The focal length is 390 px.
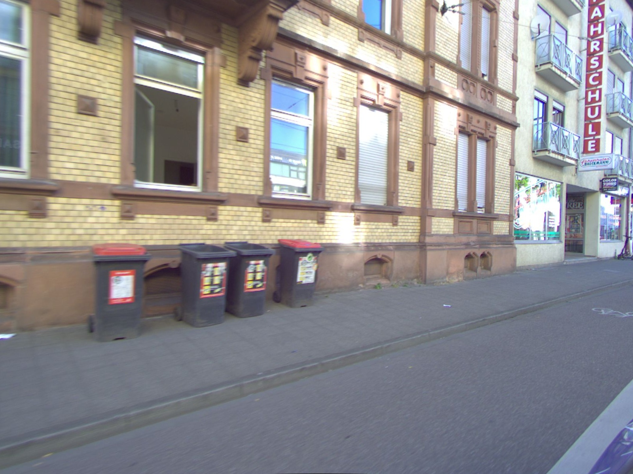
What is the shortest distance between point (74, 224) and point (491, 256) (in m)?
10.4

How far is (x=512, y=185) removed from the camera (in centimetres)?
1222

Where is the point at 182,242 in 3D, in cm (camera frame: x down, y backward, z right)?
(7, -558, -189)

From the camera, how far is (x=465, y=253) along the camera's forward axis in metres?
10.3

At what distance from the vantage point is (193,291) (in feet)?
17.3

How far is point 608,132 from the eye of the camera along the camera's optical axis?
18.4 meters

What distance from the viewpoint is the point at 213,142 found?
6183 mm

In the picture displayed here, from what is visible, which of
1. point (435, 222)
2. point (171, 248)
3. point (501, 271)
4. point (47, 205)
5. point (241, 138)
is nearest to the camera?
point (47, 205)

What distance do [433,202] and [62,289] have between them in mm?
7823

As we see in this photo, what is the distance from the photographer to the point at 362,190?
8.56 m

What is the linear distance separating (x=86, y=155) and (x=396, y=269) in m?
6.35

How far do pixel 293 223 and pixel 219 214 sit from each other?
1447mm

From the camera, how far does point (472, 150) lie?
10.9 meters

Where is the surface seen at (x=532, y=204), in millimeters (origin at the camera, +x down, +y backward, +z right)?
(-1111, -13673, 7582)

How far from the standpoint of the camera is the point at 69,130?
498 cm

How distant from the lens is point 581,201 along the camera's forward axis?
746 inches

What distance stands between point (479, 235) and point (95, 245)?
31.1 ft

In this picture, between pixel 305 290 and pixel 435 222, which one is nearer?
pixel 305 290

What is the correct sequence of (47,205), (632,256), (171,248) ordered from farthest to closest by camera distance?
(632,256), (171,248), (47,205)

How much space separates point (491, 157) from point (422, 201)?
141 inches

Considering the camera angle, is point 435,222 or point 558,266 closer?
point 435,222

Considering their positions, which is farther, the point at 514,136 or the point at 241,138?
the point at 514,136

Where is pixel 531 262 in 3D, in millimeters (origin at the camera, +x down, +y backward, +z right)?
(862, -13624, 7539)
